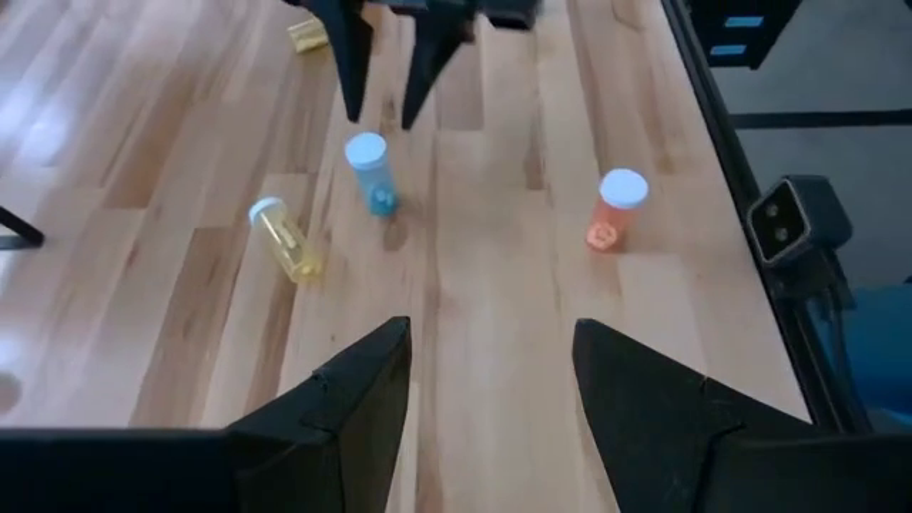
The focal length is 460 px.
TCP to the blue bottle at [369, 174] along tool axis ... 0.205 metres
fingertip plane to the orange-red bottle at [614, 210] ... 0.172 metres
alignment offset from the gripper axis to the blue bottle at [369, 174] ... 0.069 metres left, 0.005 metres up
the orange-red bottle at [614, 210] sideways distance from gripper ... 0.082 metres right
